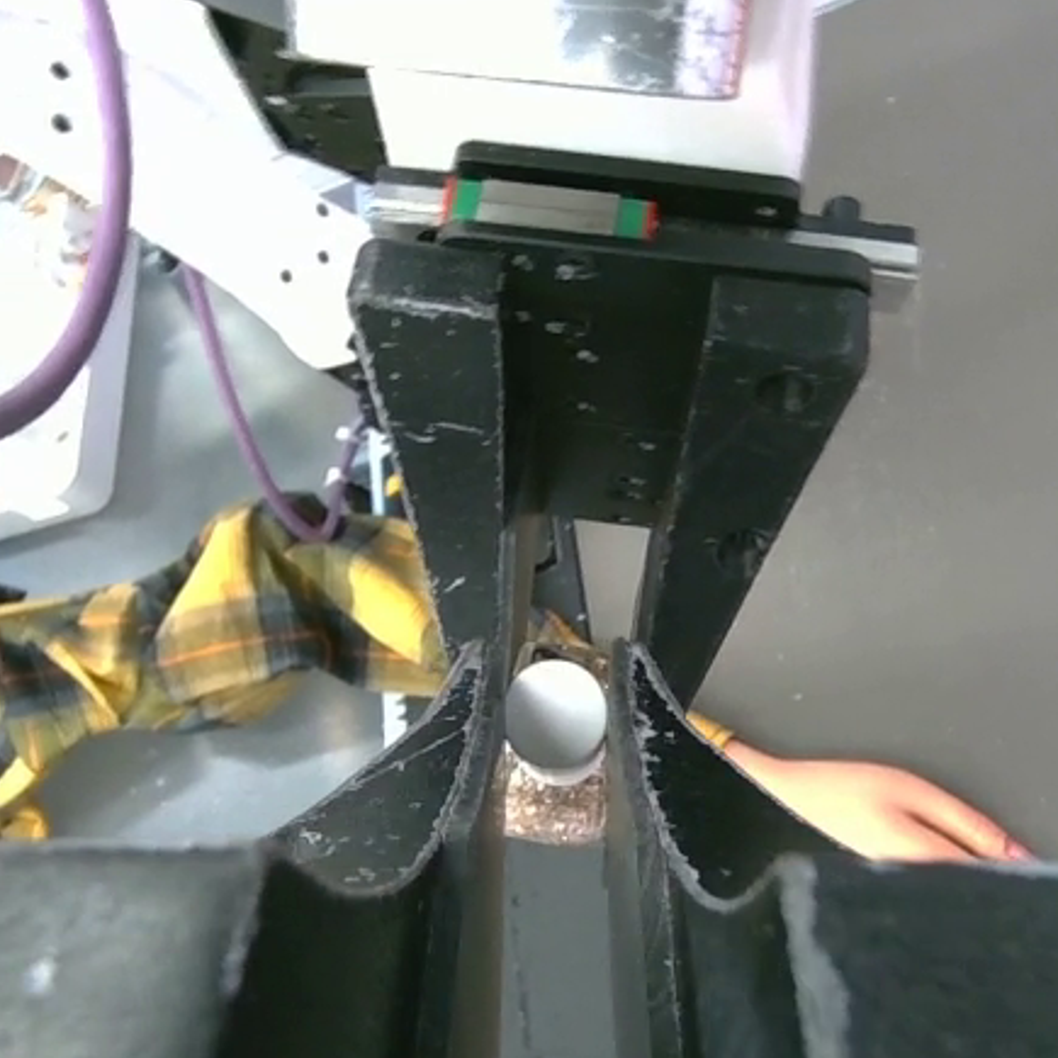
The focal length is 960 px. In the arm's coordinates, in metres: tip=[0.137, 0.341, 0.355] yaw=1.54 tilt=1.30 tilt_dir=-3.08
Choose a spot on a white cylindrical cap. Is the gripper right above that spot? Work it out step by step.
White cylindrical cap: pixel (558, 708)
Where the gripper would land: (811, 852)
Offset right in the image ≈ 0.002 m
Offset up in the image ≈ -0.009 m (as if seen from straight overhead; perspective puts the point's pixel above the landing spot)
Image right, in the arm's axes = (cos(yaw), sin(yaw)) = (cos(1.54), sin(1.54)) = (0.031, 1.000)
Image up, in the arm's axes = (-sin(yaw), cos(yaw)) = (-1.000, 0.031)
Move = offset right * image right + offset up * image up = 0.002 * (0.031, 1.000) + (-0.009) * (-1.000, 0.031) = (0.009, 0.002) m
New position = tip + move = (0.137, 0.341) + (0.009, 0.002) = (0.146, 0.343) m
Distance to move = sqrt(0.009^2 + 0.002^2) = 0.009 m
Lined up (within 0.02 m)? 0.009 < 0.02, so yes
